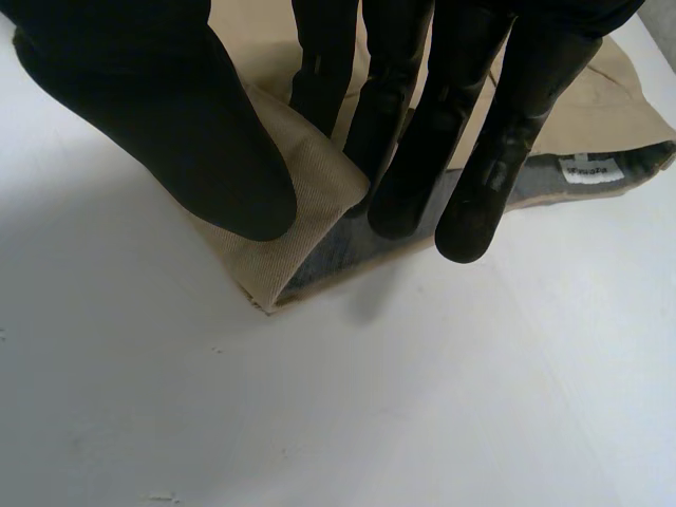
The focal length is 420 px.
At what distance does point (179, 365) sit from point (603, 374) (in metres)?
0.210

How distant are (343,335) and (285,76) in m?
0.114

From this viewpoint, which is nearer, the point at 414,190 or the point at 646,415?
the point at 414,190

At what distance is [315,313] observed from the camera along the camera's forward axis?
14.9 cm

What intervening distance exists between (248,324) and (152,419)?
3.9cm

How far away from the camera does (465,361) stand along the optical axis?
0.565 ft

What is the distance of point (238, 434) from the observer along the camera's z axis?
126 mm

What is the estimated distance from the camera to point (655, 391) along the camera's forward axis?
235 mm

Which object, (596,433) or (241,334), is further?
(596,433)

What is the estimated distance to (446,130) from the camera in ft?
0.405

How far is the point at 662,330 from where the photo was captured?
10.41 inches

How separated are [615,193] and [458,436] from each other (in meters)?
0.229

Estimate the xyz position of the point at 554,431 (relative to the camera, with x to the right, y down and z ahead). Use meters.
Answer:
(0.099, 0.081, 0.185)

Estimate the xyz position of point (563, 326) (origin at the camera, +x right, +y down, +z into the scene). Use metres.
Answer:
(0.118, 0.039, 0.212)

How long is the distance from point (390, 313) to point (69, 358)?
0.107 metres

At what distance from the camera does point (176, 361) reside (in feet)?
0.413

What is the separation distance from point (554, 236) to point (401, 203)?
158 mm

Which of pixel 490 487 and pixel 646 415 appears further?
pixel 646 415

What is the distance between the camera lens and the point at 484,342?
181 millimetres

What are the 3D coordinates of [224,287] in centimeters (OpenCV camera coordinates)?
(-3.6, 1.3, 13.8)

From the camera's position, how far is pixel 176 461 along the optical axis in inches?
4.63
